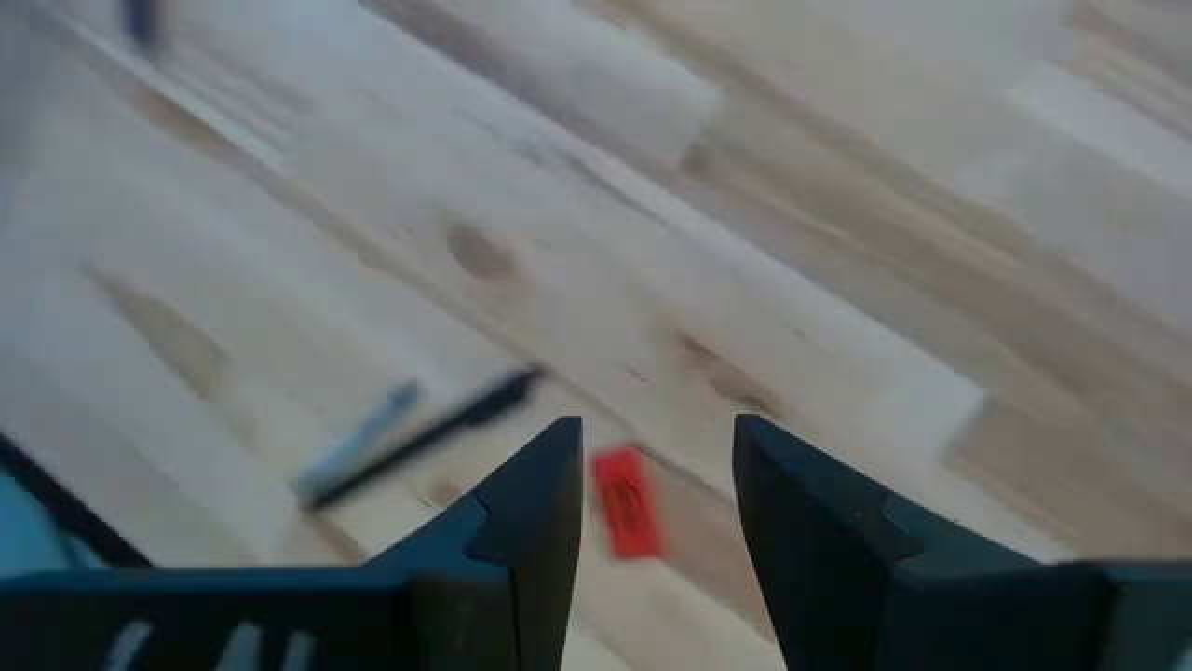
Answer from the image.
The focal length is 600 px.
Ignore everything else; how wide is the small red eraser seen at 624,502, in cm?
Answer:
Something like 2.5 centimeters.
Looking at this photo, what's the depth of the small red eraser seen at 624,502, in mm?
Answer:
Maybe 259 millimeters.
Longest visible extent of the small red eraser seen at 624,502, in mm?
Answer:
I'd put the small red eraser seen at 624,502 at 50 millimeters.
